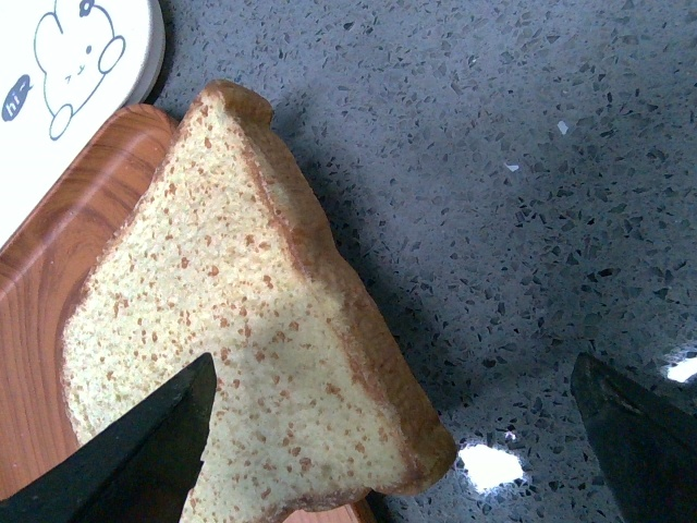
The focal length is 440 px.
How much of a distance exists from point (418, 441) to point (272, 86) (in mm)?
130

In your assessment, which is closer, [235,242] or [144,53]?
[235,242]

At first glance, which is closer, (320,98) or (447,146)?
(447,146)

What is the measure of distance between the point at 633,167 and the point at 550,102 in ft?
0.09

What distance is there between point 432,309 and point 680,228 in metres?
0.06

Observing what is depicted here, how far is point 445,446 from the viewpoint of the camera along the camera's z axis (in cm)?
9.2

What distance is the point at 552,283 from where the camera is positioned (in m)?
0.11

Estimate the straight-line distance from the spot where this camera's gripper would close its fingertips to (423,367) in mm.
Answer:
29

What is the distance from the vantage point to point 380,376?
0.301 ft

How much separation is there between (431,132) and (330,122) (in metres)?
0.04

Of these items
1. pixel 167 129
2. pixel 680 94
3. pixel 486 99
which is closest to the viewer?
pixel 680 94

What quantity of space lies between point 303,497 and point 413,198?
8.6 centimetres

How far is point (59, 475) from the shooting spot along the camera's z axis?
6.3 cm

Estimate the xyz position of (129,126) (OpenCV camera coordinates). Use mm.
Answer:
(-92, -58, 179)

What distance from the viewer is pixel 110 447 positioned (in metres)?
0.07

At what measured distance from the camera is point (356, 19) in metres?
0.14

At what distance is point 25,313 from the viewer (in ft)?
0.72

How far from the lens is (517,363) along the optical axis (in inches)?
4.48

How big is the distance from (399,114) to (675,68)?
70mm

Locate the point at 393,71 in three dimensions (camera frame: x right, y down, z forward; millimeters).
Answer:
(14, -62, 136)

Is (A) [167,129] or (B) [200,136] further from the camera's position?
(A) [167,129]

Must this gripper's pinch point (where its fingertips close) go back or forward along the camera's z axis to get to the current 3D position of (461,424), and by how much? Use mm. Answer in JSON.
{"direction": "forward", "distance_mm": 19}

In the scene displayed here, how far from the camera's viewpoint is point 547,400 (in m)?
0.11

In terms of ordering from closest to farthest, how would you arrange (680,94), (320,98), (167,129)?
(680,94), (320,98), (167,129)

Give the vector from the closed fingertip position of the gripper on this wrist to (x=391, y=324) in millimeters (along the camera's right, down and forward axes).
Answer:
(5, -5, 30)

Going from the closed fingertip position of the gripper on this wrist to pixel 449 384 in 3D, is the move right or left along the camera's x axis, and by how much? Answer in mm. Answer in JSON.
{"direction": "right", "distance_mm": 20}

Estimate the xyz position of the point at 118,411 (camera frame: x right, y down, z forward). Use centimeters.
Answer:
(-7.9, 5.0, 14.8)
